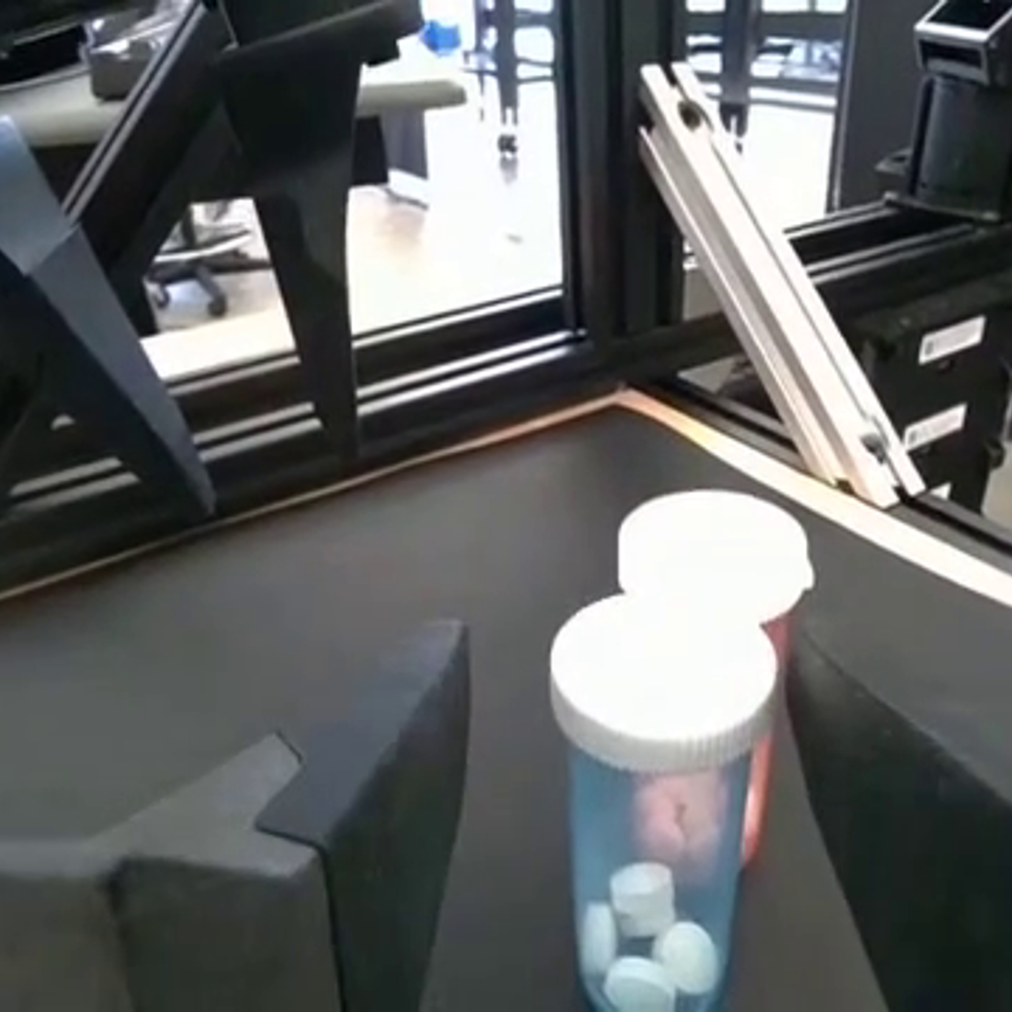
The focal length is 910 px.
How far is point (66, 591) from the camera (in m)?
0.23
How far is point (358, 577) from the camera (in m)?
0.23
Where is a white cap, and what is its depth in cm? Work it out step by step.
Location: (659, 670)
Endpoints: (552, 684), (774, 684)
Apparent size = 774 - 552 = 222 px
Real size ~ 2.5 cm
Distance from the camera = focal length * real size / apparent size = 910 * 2.5 / 222 = 10.2 cm
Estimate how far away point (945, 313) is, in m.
0.40
